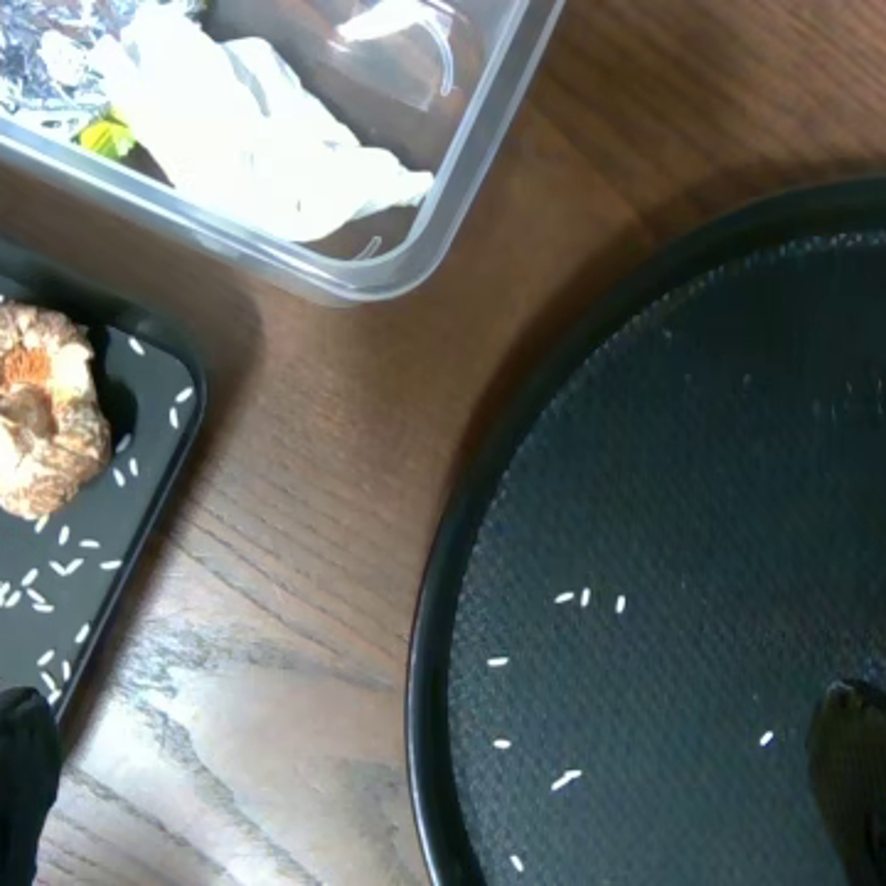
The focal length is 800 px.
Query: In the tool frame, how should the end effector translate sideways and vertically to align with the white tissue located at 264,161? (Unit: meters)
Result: 0.053 meters to the left; 0.042 meters up.
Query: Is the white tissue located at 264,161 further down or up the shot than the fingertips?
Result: Up.
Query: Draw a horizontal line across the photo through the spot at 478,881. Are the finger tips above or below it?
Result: Above.
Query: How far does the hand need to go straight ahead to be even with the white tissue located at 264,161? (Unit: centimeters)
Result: Approx. 18.8 centimeters.
